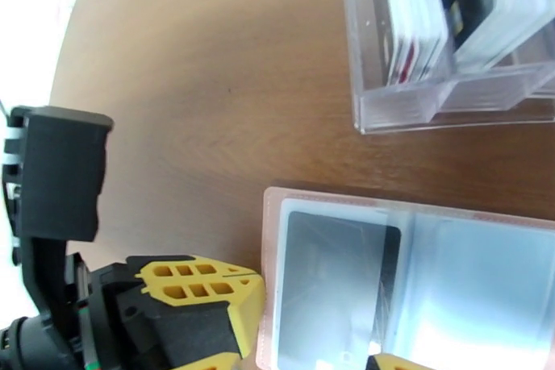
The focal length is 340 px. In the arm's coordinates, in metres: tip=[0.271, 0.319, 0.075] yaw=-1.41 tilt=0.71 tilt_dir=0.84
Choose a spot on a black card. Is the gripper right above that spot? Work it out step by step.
Black card: pixel (468, 3)
Going straight down, the gripper lands at: (386, 306)
Error right in the picture: about 0.045 m
Error up in the picture: about 0.099 m
Picture right, in the arm's axes = (cos(yaw), sin(yaw)) = (cos(-1.41), sin(-1.41)) = (0.160, -0.987)
Picture up, in the arm's axes = (-sin(yaw), cos(yaw)) = (0.987, 0.160)
Move = error right * picture right + error up * picture up = 0.045 * (0.160, -0.987) + 0.099 * (0.987, 0.160) = (0.105, -0.029) m
New position = tip + move = (0.271, 0.319) + (0.105, -0.029) = (0.376, 0.290) m
Distance to move = sqrt(0.105^2 + (-0.029)^2) = 0.109 m
Lined up (within 0.02 m)? 0.109 >= 0.02, so no
